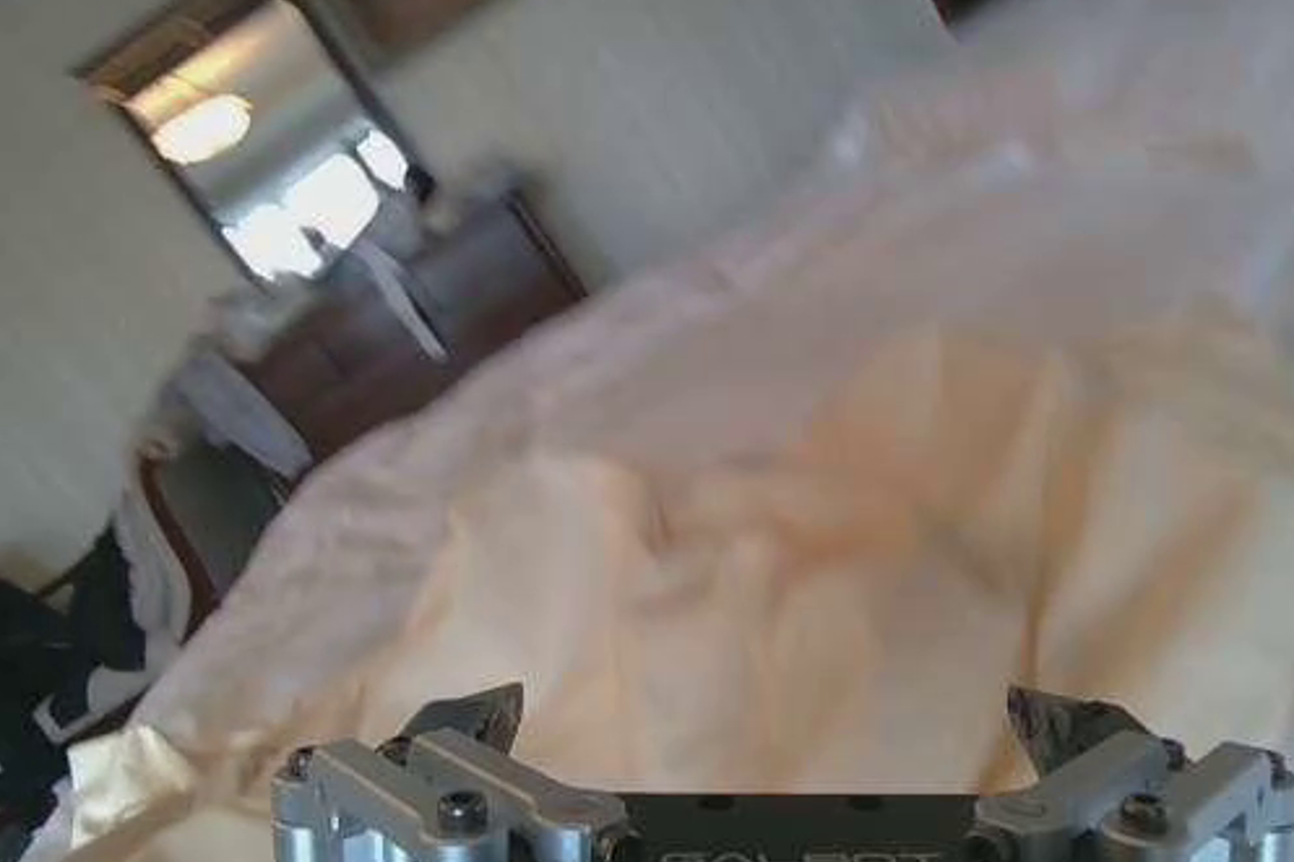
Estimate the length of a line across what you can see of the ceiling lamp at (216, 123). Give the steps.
Physical span ≈ 33.8 cm
Edges: (159, 152), (252, 106)
Span in the image = √((252 - 159)² + (152 - 106)²) = 104 px
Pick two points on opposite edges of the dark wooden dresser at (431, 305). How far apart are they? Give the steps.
Physical span ≈ 99.4 cm
Edges: (277, 408), (546, 229)
Span in the image = √((546 - 277)² + (408 - 229)²) = 323 px
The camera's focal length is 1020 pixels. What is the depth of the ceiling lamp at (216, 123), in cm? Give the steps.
Depth = focal length · physical span / span in the image = 1020 · 33.8 / 104 = 331.5 cm
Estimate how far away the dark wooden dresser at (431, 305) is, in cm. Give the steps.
Depth = focal length · physical span / span in the image = 1020 · 99.4 / 323 = 313.9 cm
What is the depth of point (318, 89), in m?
3.309
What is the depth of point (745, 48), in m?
3.502
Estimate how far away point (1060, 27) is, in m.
1.004
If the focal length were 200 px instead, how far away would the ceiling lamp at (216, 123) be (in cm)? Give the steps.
Depth = focal length · physical span / span in the image = 200 · 33.8 / 104 = 65.0 cm
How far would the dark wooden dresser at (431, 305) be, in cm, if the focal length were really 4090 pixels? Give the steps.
Depth = focal length · physical span / span in the image = 4090 · 99.4 / 323 = 1258.7 cm
